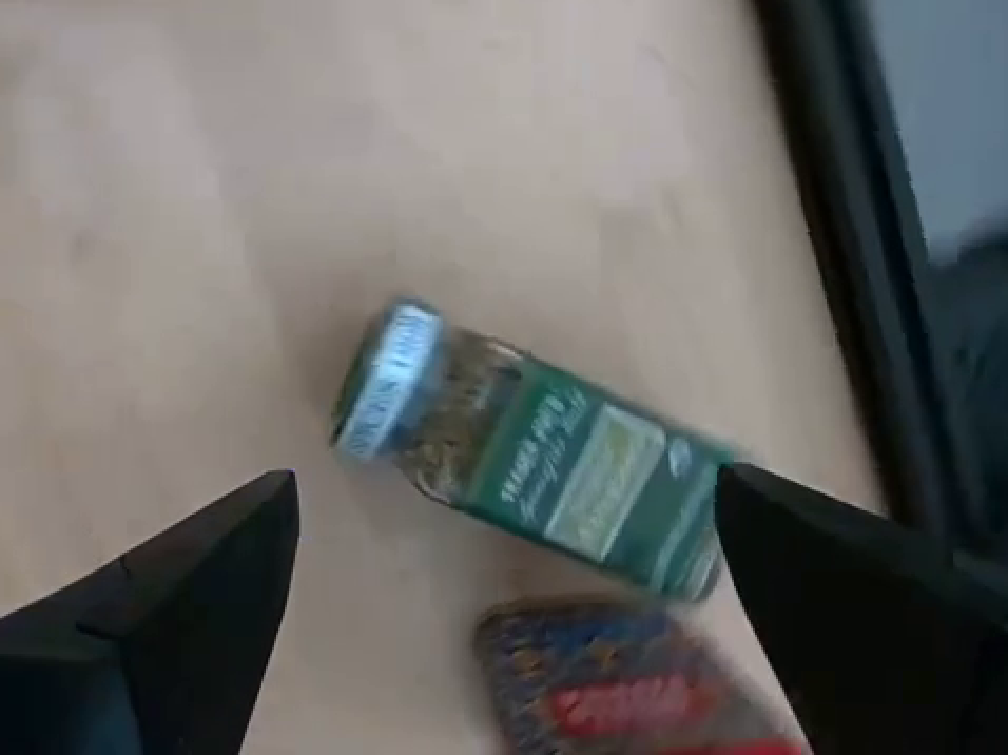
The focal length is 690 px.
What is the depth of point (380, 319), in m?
0.196
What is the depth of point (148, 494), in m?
0.196
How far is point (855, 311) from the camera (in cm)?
20.3
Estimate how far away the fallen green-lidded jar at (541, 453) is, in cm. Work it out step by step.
Physical span: about 4.0 cm
Opposite edges: (507, 531), (577, 375)
Span in pixels = sqrt((577 - 507)^2 + (531 - 375)^2) = 171 px
Distance = focal length * physical span / span in pixels = 690 * 4.0 / 171 = 16.1 cm
